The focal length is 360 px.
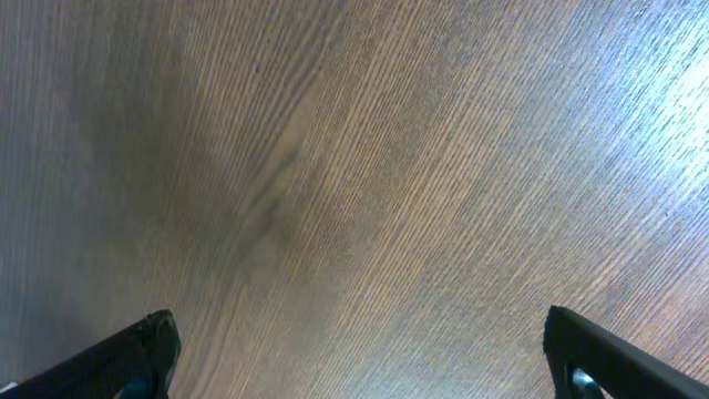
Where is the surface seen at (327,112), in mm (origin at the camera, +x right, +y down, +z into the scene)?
(-13, -48, 201)

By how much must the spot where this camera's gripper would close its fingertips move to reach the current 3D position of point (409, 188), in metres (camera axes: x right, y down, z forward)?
(0.033, -0.040, 0.108)

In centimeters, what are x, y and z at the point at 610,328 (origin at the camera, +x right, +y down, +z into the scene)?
(14.6, 7.3, 20.0)

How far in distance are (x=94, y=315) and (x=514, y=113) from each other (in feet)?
1.12

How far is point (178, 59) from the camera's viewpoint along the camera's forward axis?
212 mm

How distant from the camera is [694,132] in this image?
0.544ft

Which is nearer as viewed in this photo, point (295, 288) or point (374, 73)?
point (374, 73)

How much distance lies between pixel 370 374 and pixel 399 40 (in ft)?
0.69

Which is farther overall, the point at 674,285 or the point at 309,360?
the point at 309,360

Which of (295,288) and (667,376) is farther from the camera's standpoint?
(295,288)

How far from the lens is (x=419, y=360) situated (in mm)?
233

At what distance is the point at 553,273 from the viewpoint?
0.651 feet

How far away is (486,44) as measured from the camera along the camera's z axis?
174mm

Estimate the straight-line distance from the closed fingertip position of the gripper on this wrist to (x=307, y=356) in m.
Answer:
0.18

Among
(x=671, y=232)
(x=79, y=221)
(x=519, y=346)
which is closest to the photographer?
(x=671, y=232)

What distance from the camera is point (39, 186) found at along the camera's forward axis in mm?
265

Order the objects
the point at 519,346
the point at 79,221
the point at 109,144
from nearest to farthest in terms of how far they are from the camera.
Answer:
the point at 519,346 → the point at 109,144 → the point at 79,221

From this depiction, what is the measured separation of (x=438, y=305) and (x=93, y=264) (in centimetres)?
25.8

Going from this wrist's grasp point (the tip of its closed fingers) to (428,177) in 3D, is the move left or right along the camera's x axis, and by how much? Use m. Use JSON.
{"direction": "right", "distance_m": 0.043}

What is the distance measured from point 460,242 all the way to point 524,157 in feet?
0.19

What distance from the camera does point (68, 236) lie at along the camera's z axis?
0.894 ft

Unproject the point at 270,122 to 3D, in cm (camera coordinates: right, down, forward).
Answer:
(-4.7, -4.4, 21.1)

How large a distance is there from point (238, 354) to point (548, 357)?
0.765 feet

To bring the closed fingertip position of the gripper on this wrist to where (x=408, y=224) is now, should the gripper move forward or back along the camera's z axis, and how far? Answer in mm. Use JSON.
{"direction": "forward", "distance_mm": 114}

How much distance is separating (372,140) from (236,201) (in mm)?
97

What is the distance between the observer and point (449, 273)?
0.21 metres

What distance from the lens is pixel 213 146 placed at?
8.80 inches
